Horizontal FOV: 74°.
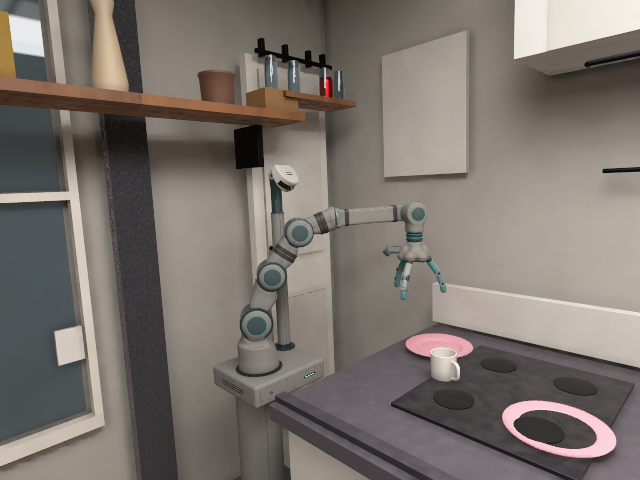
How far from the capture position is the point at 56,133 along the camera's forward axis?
1522 mm

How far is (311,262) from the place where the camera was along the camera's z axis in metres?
2.278

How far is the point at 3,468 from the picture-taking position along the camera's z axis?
4.840ft

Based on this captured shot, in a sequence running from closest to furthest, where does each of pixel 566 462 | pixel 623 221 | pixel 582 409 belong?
pixel 566 462 → pixel 582 409 → pixel 623 221

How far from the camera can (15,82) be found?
111.6 cm

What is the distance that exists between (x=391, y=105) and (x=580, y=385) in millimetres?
1449

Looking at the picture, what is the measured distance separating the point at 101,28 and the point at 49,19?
281 millimetres

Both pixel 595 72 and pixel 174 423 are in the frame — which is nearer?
pixel 595 72

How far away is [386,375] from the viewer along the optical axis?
1476 mm

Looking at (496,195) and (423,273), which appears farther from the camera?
(423,273)

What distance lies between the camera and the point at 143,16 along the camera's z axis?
1707 mm

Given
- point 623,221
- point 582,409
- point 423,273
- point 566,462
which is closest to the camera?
point 566,462

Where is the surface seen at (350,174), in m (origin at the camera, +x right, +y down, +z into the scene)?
(0.174, -0.373, 2.396)

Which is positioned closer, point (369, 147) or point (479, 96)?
point (479, 96)

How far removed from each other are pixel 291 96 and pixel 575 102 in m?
1.101

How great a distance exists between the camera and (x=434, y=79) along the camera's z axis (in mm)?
1921

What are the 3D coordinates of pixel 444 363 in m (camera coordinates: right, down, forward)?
(0.408, 0.405, 1.378)

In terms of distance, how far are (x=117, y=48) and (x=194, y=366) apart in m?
1.356

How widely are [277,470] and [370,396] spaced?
555 millimetres

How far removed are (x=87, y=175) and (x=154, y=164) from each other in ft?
0.872

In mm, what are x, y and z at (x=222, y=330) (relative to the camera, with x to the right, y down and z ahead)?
(-477, 443, 2060)

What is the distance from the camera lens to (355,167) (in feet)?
7.755

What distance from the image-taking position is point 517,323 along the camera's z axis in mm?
1686
